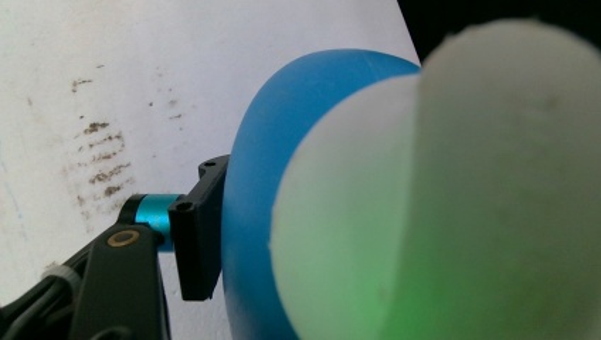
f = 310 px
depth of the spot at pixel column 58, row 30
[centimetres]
About 21.5 cm

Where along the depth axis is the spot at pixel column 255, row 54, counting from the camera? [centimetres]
About 22.5 cm

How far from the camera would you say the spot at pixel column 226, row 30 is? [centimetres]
About 22.5 cm

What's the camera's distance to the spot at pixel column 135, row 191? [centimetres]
About 20.8 cm

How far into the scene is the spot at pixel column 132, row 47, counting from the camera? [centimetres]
About 21.8 cm

